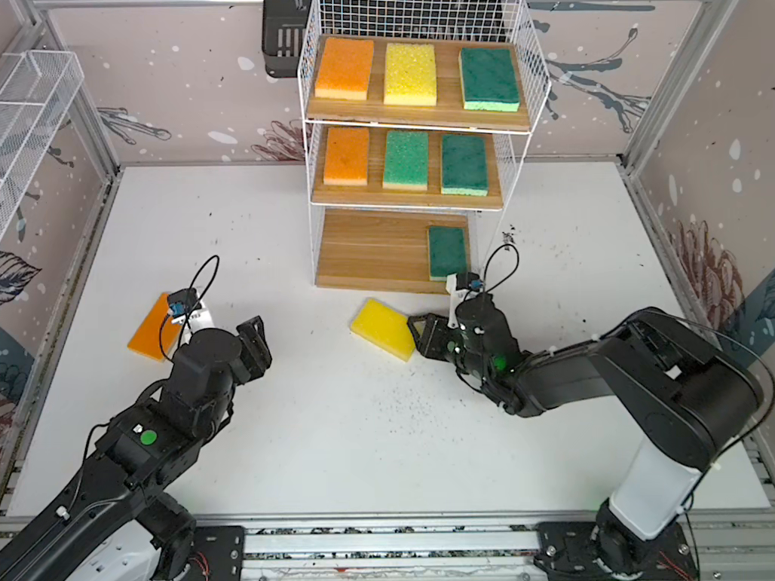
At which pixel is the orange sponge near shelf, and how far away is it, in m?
(345, 160), 0.873 m
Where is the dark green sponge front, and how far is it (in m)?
(464, 157), 0.861 m
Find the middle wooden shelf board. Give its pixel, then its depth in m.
(374, 193), 0.858 m
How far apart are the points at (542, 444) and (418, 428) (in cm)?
19.1
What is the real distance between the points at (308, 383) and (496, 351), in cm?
32.8
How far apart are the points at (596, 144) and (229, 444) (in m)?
0.986
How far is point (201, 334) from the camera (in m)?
0.608
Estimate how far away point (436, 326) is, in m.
0.850
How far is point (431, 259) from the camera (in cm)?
102.9
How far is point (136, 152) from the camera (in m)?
1.253
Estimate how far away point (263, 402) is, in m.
0.894
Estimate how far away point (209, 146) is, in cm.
124.2
